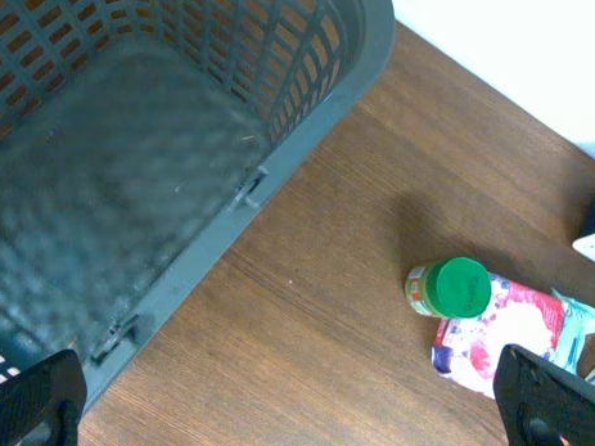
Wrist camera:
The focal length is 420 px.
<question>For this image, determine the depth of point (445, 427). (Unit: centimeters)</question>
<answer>I'd say 50.1 centimeters.</answer>
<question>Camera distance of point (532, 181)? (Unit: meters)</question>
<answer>Estimated at 0.586 meters.</answer>
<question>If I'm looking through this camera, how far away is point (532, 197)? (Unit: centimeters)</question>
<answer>Somewhere near 58.1 centimeters.</answer>
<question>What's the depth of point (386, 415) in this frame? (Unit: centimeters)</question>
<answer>Roughly 49.2 centimeters.</answer>
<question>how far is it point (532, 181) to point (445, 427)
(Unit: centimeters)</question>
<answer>35.1 centimeters</answer>
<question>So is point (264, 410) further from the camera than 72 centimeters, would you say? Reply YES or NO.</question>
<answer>NO</answer>
